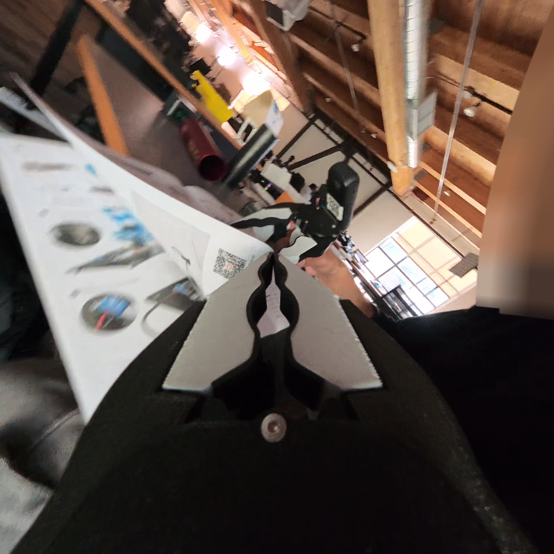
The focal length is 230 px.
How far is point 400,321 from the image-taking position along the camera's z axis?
16.17 inches

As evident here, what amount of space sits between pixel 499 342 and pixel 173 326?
354 millimetres

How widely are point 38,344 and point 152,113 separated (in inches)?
23.55

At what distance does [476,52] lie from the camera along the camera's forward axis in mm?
2683

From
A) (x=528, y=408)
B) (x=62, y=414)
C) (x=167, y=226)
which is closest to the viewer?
(x=167, y=226)

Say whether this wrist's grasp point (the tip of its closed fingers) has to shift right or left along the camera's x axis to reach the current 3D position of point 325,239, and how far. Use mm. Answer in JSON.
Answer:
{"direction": "right", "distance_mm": 73}

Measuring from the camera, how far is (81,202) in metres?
0.22

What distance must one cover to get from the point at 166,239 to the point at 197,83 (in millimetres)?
1712

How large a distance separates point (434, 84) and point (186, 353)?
5.40 metres

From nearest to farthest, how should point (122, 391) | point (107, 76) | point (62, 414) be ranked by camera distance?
point (122, 391) < point (62, 414) < point (107, 76)

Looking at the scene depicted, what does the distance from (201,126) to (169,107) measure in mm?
144

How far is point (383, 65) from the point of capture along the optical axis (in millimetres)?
3257

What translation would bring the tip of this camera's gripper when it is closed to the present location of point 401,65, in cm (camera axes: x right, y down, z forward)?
(174.1, -294.2, 308.9)

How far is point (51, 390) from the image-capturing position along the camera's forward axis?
239 millimetres

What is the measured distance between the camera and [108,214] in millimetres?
232

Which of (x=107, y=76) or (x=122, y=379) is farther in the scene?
(x=107, y=76)

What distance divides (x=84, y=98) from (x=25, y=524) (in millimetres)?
2826

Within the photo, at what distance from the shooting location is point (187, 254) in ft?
0.52

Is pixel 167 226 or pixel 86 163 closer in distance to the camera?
pixel 167 226

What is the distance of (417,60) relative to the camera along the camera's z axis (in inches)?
111.46

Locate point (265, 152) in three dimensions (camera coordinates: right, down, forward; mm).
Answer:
(-31, -333, 624)

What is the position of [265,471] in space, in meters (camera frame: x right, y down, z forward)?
(-0.002, 0.038, 0.045)

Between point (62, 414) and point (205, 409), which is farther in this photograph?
point (62, 414)

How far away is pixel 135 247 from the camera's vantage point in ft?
0.74

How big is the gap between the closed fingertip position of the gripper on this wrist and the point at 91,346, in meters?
0.14

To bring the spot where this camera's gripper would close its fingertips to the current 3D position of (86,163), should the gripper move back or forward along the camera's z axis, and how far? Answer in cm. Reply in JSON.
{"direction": "forward", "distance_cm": 10.9}

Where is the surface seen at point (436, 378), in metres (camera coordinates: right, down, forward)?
(0.190, 0.120, 0.276)
